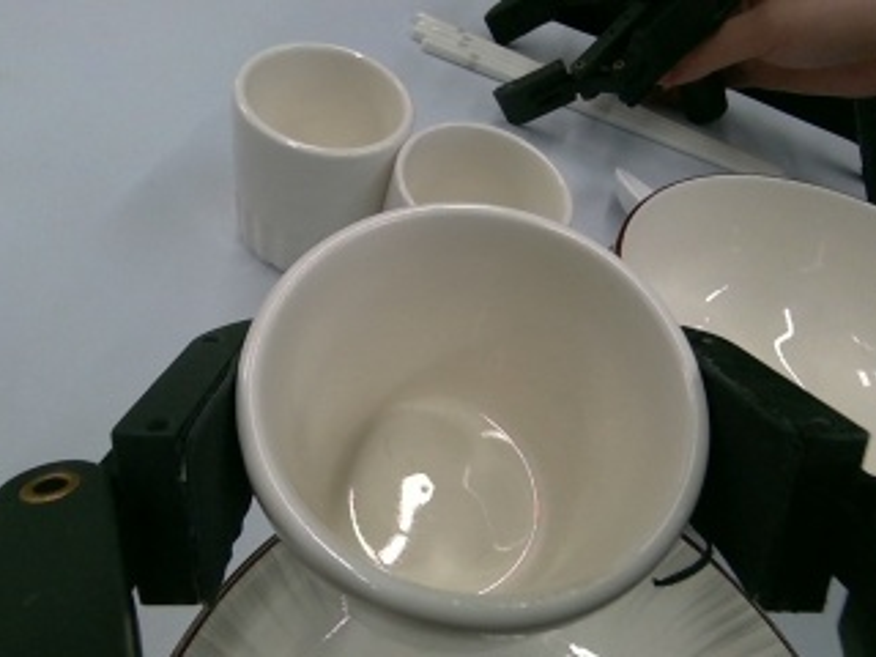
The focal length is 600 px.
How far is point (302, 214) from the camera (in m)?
0.209
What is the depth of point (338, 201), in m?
0.202
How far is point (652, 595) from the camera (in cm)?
17.7
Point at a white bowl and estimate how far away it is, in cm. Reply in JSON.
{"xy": [787, 266], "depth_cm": 20.7}
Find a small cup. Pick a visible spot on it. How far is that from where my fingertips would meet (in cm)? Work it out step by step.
Where the fingertips would meet: at (453, 368), depth ≈ 11.4 cm
Small cup: at (324, 113), depth ≈ 23.6 cm
Forward = object depth - fingertip depth = 23.6 - 11.4 = 12.2 cm
Right of the fingertips ≈ -4.1 cm
Down from the fingertips ≈ -9.3 cm
Total distance = √(forward² + right² + down²) = √(12.2² + (-4.1)² + (-9.3)²) = 15.9 cm
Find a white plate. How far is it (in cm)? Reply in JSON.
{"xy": [283, 614], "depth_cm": 15.3}
